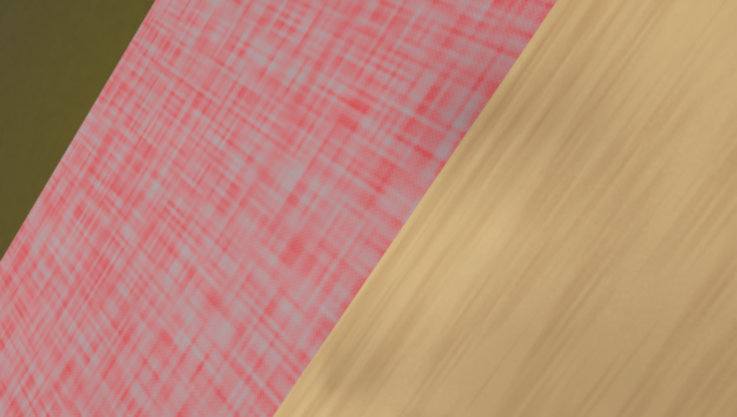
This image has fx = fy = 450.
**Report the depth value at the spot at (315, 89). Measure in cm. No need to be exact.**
It's 21 cm away.

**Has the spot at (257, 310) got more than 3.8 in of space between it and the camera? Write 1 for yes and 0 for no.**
1

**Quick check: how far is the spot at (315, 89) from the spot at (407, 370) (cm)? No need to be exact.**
Approximately 13 cm.

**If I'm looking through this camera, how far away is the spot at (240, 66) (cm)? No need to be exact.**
It's roughly 23 cm from the lens.

